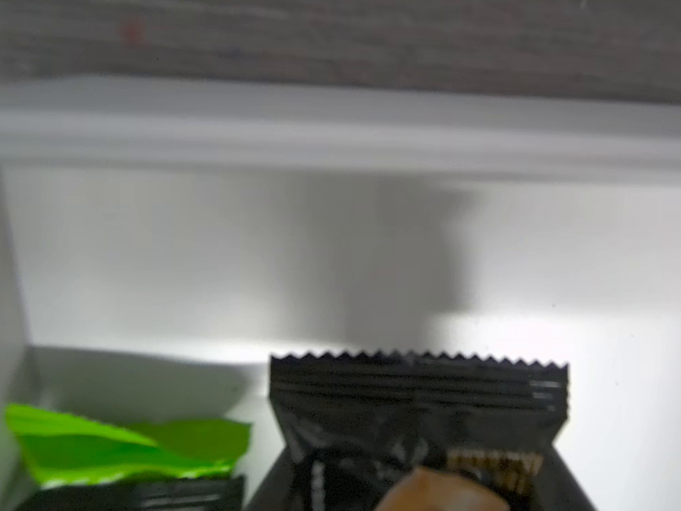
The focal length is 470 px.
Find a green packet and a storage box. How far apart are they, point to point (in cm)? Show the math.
Green packet: pixel (74, 450), depth ≈ 10.2 cm
Storage box: pixel (69, 198), depth ≈ 9.9 cm
Difference in the image plane ≈ 5.2 cm
Depth difference = 10.2 - 9.9 = 0.3 cm
Total distance = √(difference in the image plane² + depth difference²) = √(5.2² + 0.3²) = 5.2 cm
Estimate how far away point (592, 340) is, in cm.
12.6
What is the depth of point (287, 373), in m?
0.07
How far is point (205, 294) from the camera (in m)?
0.10
